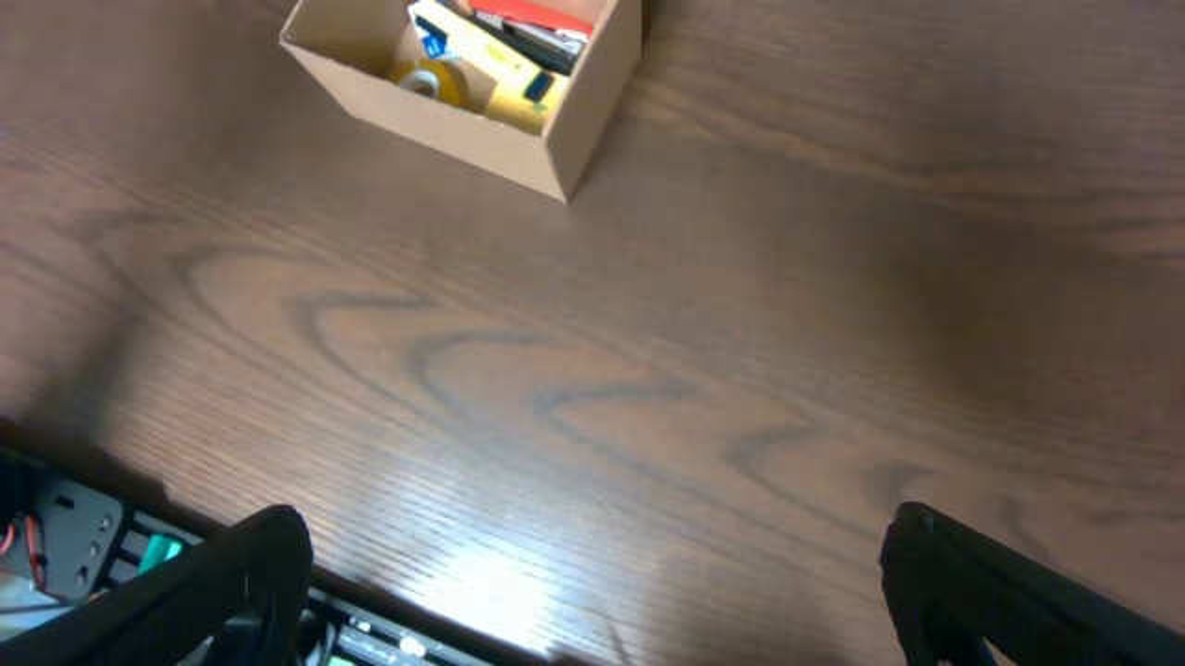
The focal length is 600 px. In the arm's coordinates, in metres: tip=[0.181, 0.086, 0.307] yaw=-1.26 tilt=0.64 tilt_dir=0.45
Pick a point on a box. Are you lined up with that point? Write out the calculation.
Box: at (347, 37)
Going straight down, the gripper lands at: (634, 476)
Gap right in the picture ~ -0.197 m
Gap up in the picture ~ 0.296 m
Picture right, in the arm's axes = (cos(yaw), sin(yaw)) = (cos(-1.26), sin(-1.26)) = (0.306, -0.952)
Picture up, in the arm's axes = (-sin(yaw), cos(yaw)) = (0.952, 0.306)
Move = gap right * picture right + gap up * picture up = -0.197 * (0.306, -0.952) + 0.296 * (0.952, 0.306) = (0.222, 0.278) m
New position = tip + move = (0.181, 0.086) + (0.222, 0.278) = (0.403, 0.364) m
Length of the move = sqrt(0.222**2 + 0.278**2) = 0.356 m
Lined up (within 0.02 m)? 0.356 >= 0.02, so no
